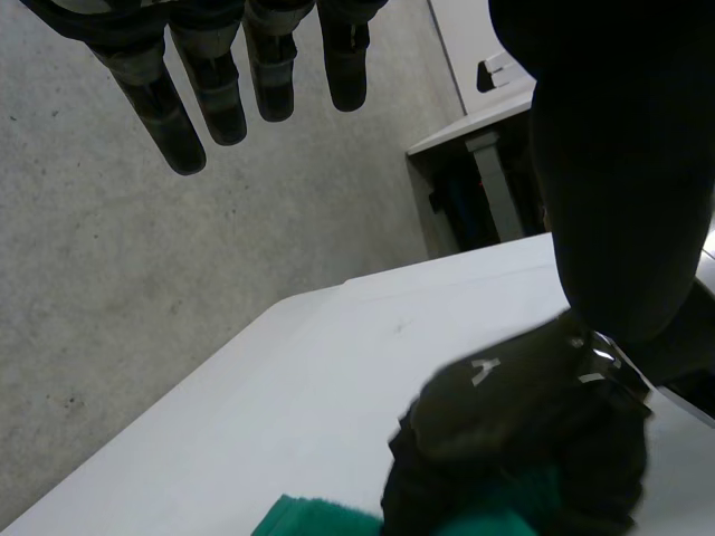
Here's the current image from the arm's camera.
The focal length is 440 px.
the point at (378, 66) depth estimate: 66 inches
nearer the camera, the point at (435, 134) or the point at (64, 354): the point at (64, 354)
camera depth of the point at (48, 421): 22 inches
